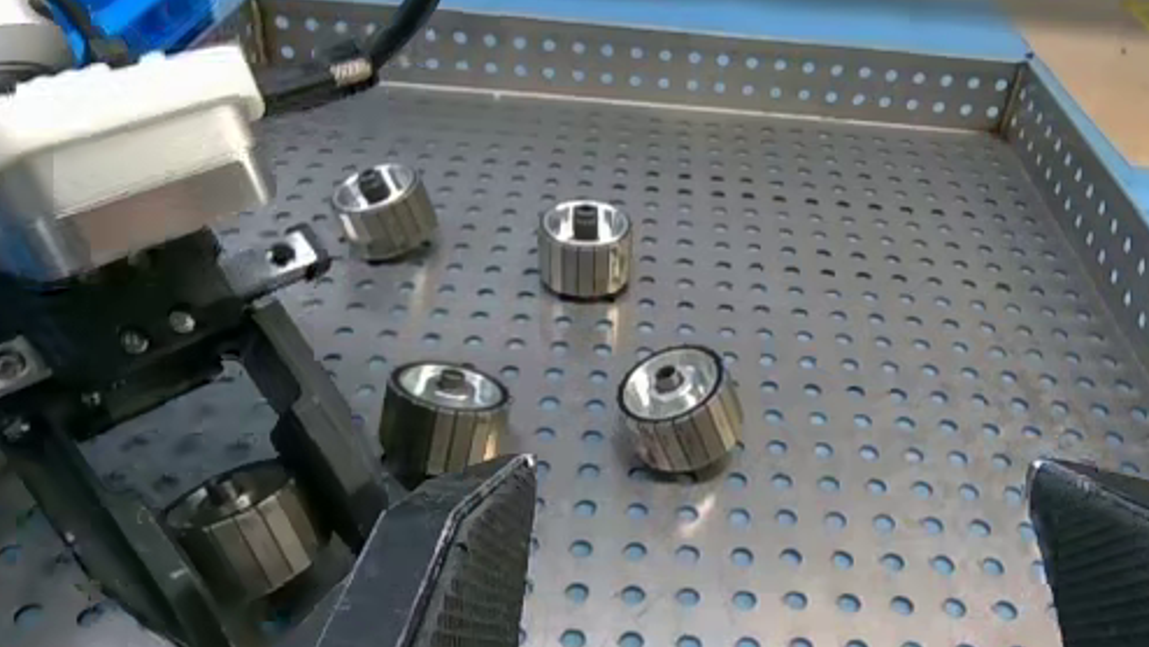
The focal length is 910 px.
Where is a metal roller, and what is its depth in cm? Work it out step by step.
Position in the image: (678, 396)
Endpoints: (661, 353), (699, 468)
Size in pixels = √((699 − 661)² + (468 − 353)²) = 121 px
Actual size ≈ 3.8 cm
Distance from the camera = focal length × actual size ÷ size in pixels = 910 × 3.8 ÷ 121 = 28.6 cm
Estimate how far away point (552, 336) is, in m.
0.329
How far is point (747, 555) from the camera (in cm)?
26.2
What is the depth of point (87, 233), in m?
0.146
